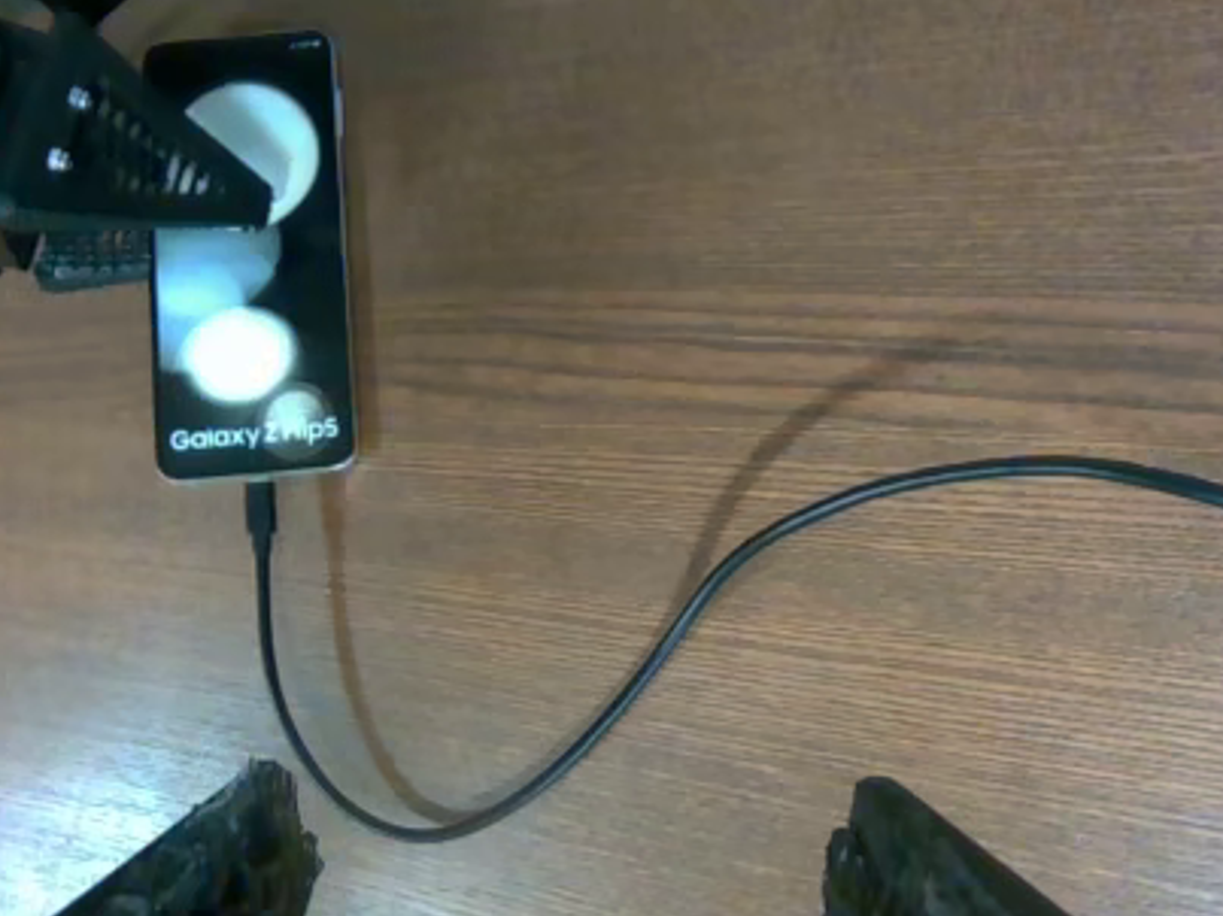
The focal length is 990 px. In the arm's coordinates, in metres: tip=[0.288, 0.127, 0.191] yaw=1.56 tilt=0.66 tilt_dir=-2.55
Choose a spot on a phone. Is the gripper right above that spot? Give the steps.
Phone: pixel (247, 283)
Going straight down, the gripper lands at: (868, 648)
Gap right in the picture ≈ -0.217 m
Gap up in the picture ≈ 0.125 m
Picture right, in the arm's axes = (cos(yaw), sin(yaw)) = (cos(1.56), sin(1.56)) = (0.011, 1.000)
Picture up, in the arm's axes = (-sin(yaw), cos(yaw)) = (-1.000, 0.011)
Move = gap right · picture right + gap up · picture up = -0.217 · (0.011, 1.000) + 0.125 · (-1.000, 0.011) = (-0.127, -0.216) m
Target = tip + move = (0.288, 0.127) + (-0.127, -0.216) = (0.161, -0.089) m
Distance to move = √((-0.127)² + (-0.216)²) = 0.251 m
Lined up (within 0.02 m)? 0.251 ≥ 0.02, so no
